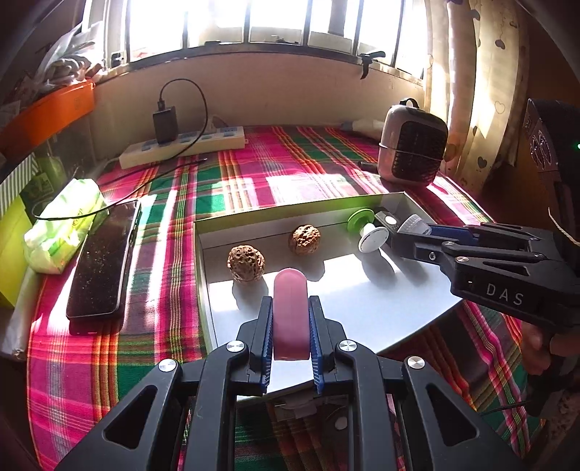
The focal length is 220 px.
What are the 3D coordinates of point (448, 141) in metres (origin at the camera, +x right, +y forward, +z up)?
(0.383, 0.393, 0.254)

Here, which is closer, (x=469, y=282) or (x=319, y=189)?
(x=469, y=282)

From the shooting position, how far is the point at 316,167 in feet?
1.12

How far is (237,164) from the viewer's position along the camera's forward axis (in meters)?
0.33

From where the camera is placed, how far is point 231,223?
194 millimetres

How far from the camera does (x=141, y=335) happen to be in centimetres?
13.9

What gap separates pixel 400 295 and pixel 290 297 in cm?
12.7

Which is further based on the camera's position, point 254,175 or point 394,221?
point 254,175

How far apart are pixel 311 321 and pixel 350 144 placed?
0.46 m

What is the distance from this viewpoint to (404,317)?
16.8 cm

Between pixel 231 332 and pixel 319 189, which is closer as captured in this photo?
pixel 231 332

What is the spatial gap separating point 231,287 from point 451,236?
0.18 m

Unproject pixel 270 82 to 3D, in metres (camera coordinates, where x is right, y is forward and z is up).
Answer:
(-0.045, 0.417, 0.382)

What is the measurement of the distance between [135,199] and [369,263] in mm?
289

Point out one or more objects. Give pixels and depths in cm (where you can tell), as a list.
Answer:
- shallow box (203,275)
- green tissue pack (61,225)
- power strip (181,144): 34.2 cm
- dark phone (103,257): 17.2 cm

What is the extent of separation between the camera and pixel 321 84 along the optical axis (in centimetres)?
44.6

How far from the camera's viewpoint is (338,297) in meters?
0.18

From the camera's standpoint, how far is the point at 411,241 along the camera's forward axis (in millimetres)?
137
